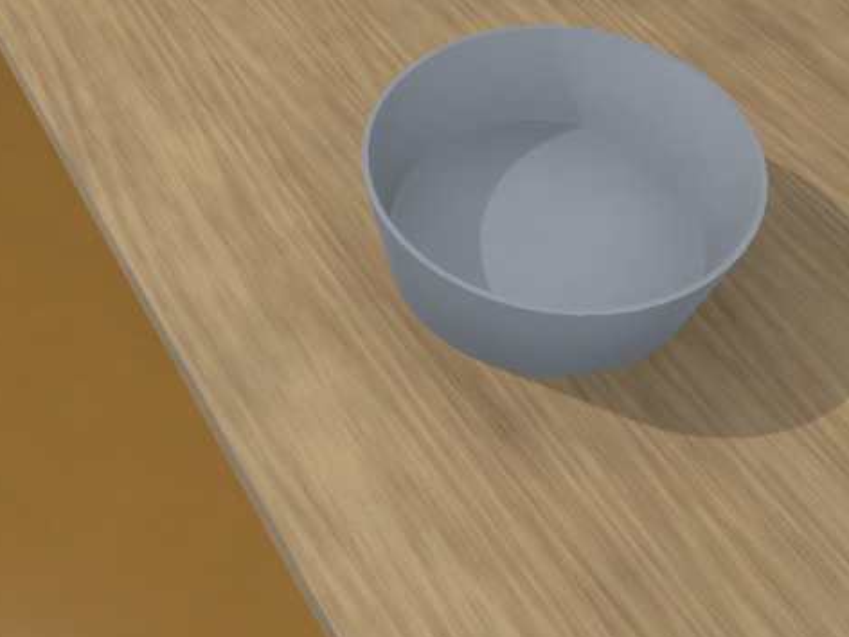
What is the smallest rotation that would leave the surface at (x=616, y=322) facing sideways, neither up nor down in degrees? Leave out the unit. 9
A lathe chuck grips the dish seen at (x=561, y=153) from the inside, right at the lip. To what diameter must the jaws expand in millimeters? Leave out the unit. 124
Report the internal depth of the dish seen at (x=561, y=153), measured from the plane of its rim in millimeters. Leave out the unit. 37
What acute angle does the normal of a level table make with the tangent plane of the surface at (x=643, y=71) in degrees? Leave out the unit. 10
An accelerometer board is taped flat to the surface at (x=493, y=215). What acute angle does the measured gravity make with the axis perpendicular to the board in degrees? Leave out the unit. 0
